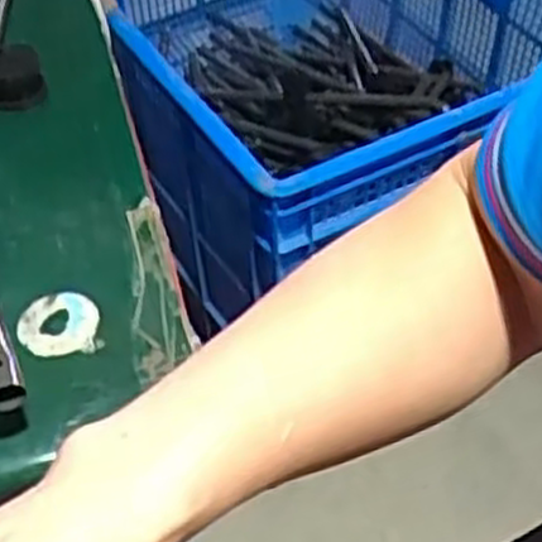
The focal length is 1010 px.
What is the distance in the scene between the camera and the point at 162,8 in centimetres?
224.9

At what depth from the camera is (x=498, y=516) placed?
134.3 cm

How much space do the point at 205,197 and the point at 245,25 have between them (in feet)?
3.828

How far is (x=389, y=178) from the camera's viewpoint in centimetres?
110.3

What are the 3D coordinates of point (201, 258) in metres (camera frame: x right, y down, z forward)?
(-0.094, -0.017, 1.362)

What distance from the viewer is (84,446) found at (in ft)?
1.150

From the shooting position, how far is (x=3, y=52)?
0.711 m

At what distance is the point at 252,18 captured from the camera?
90.57 inches

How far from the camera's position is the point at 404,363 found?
38.4cm

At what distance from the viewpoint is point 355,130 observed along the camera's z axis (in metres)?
1.715

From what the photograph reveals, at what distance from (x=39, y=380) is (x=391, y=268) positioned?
239mm

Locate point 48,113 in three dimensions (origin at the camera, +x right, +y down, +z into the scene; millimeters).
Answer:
(-157, -111, 712)

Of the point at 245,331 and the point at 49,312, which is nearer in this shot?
the point at 245,331

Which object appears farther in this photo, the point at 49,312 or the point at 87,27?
the point at 87,27

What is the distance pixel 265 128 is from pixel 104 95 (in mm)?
1008

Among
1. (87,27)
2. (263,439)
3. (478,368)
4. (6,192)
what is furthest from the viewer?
(87,27)

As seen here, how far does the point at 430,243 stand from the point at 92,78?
405 mm

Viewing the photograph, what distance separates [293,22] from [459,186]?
195.7cm

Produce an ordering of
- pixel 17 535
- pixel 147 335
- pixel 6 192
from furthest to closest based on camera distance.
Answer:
pixel 6 192 > pixel 147 335 > pixel 17 535

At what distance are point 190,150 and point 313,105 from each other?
54.7 centimetres

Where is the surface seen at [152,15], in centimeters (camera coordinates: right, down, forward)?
(-26.3, -56.4, 224.2)

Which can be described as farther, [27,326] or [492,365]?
[27,326]

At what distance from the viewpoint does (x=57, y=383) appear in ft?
1.797
